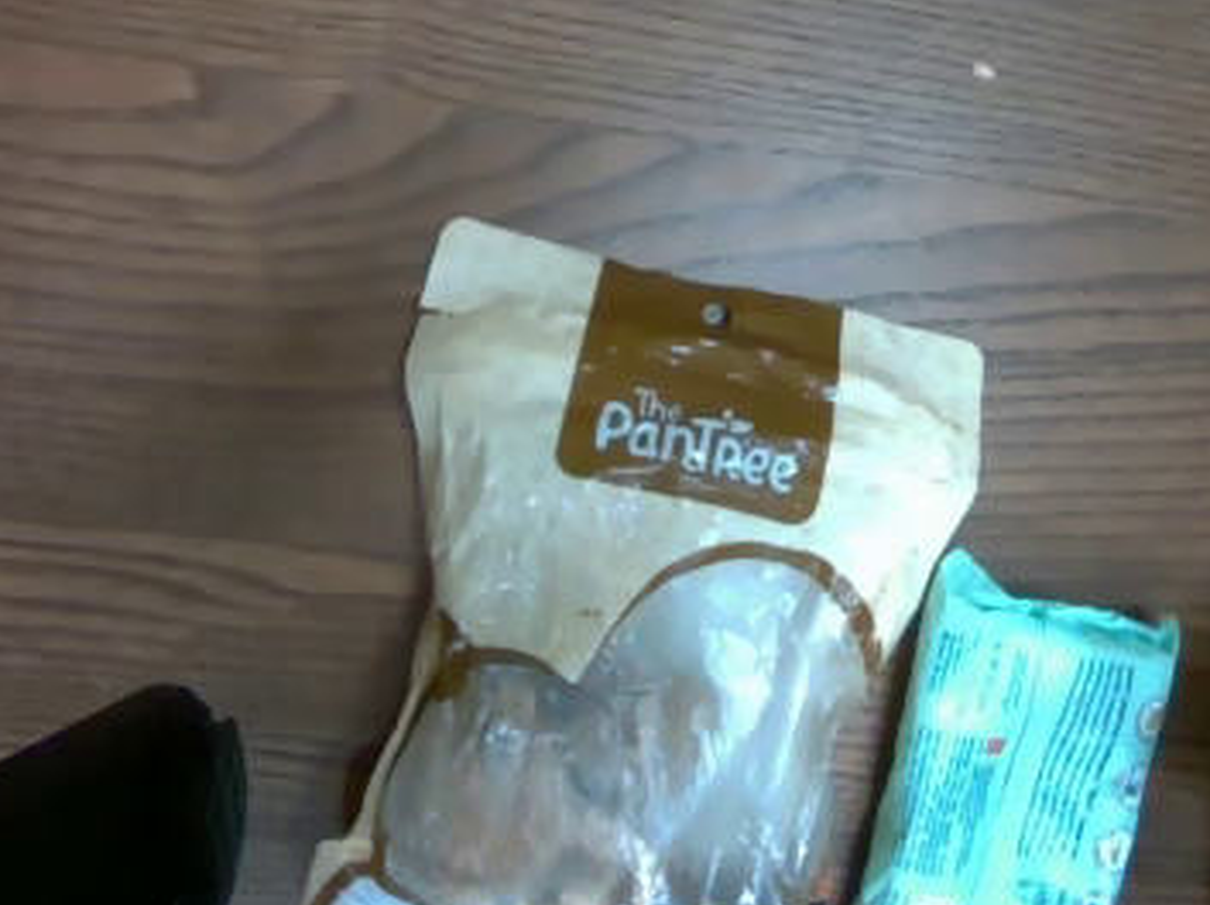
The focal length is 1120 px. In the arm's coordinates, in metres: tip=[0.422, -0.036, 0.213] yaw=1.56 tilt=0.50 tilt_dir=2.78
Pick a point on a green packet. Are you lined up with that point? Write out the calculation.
Green packet: pixel (1009, 810)
Where the gripper would land: (615, 504)
Error right in the image ≈ 0.110 m
Error up in the image ≈ -0.088 m
Image right, in the arm's axes = (cos(yaw), sin(yaw)) = (cos(1.56), sin(1.56)) = (0.011, 1.000)
Image up, in the arm's axes = (-sin(yaw), cos(yaw)) = (-1.000, 0.011)
Move = error right · image right + error up · image up = 0.110 · (0.011, 1.000) + (-0.088) · (-1.000, 0.011) = (0.089, 0.109) m
New position = tip + move = (0.422, -0.036) + (0.089, 0.109) = (0.511, 0.073) m
Distance to move = √(0.089² + 0.109²) = 0.141 m
Lined up (within 0.02 m)? 0.141 ≥ 0.02, so no
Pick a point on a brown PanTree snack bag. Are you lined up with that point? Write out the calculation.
Brown PanTree snack bag: pixel (704, 443)
Where the gripper would land: (615, 504)
Error right in the image ≈ 0.023 m
Error up in the image ≈ 0.015 m
Image right, in the arm's axes = (cos(yaw), sin(yaw)) = (cos(1.56), sin(1.56)) = (0.011, 1.000)
Image up, in the arm's axes = (-sin(yaw), cos(yaw)) = (-1.000, 0.011)
Move = error right · image right + error up · image up = 0.023 · (0.011, 1.000) + 0.015 · (-1.000, 0.011) = (-0.015, 0.023) m
New position = tip + move = (0.422, -0.036) + (-0.015, 0.023) = (0.407, -0.013) m
Distance to move = √((-0.015)² + 0.023²) = 0.027 m
Lined up (within 0.02 m)? 0.027 ≥ 0.02, so no
